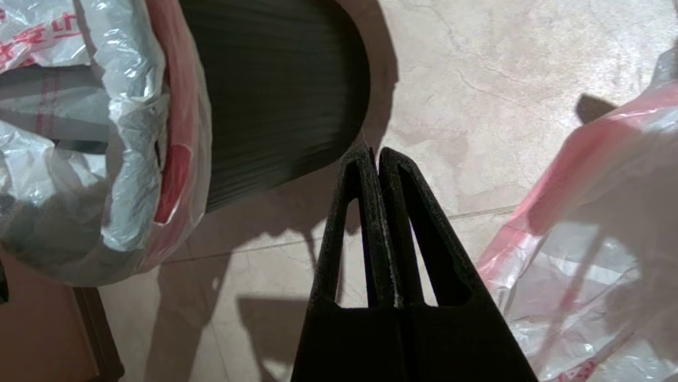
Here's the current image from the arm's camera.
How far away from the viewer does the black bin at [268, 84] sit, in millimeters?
344 millimeters from the camera.
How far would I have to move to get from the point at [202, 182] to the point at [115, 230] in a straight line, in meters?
It comes to 0.053 meters.
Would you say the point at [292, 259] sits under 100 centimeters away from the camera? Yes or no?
Yes
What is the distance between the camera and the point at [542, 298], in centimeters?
28.3 centimeters from the camera.
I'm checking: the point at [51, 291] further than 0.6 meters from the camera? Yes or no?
Yes
